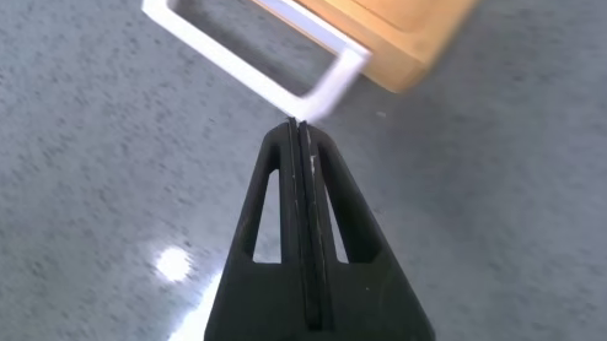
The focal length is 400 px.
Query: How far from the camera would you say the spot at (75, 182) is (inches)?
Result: 11 inches
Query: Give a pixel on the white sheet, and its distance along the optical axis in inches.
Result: not in the image
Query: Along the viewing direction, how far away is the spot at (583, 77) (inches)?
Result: 11 inches
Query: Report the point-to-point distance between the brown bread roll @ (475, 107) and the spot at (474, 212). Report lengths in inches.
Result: not in the image
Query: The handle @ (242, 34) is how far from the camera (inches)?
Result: 11 inches
